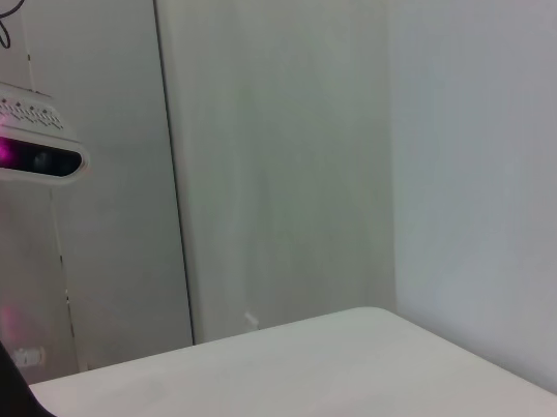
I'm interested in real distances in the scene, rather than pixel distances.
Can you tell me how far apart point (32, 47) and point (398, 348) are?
4.605ft

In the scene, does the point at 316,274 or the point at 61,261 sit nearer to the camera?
the point at 316,274

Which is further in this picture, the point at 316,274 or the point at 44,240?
the point at 44,240

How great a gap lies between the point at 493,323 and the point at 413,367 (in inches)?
3.42

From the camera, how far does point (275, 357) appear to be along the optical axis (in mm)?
654

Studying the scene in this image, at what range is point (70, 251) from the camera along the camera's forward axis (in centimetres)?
182.6

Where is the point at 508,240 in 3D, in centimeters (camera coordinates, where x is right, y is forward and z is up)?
(20.5, 56.1, -2.9)

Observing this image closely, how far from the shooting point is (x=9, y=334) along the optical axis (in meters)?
1.827

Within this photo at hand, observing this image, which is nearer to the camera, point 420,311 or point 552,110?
point 552,110

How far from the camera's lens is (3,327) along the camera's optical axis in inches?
71.37

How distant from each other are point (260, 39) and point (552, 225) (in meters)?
0.875

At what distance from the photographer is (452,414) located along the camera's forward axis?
524mm

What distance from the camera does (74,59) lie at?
171.5 cm

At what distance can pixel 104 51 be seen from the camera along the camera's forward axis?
5.692 ft

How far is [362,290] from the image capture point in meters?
1.081

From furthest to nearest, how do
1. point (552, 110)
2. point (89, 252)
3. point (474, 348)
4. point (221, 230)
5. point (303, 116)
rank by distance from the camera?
point (89, 252) → point (221, 230) → point (303, 116) → point (474, 348) → point (552, 110)

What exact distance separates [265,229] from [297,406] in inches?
33.65

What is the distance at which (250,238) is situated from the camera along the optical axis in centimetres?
148.0

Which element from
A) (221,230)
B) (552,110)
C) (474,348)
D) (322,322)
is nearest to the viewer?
(552,110)

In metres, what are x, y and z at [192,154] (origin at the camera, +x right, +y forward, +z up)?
(-0.236, 1.714, 0.147)

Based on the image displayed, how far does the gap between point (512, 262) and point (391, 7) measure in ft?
0.948

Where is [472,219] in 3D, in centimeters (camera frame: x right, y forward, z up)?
(18.5, 59.8, -1.1)

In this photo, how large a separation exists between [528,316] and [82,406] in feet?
1.337
